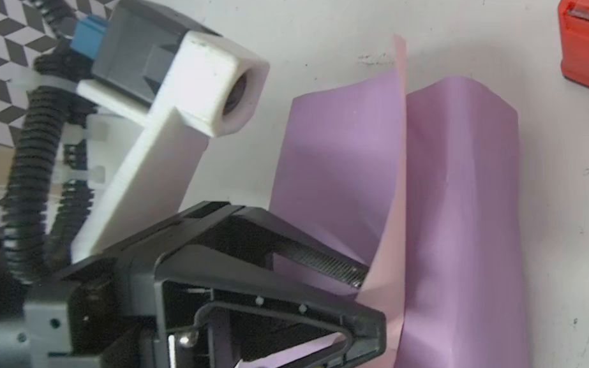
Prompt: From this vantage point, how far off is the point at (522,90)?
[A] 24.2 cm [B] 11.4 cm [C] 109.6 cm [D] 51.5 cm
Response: A

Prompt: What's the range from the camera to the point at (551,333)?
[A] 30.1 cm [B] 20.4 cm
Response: B

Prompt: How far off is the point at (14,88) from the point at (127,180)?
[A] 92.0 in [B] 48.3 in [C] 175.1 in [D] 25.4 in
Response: D

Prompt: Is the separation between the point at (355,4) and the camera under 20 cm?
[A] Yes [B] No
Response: B

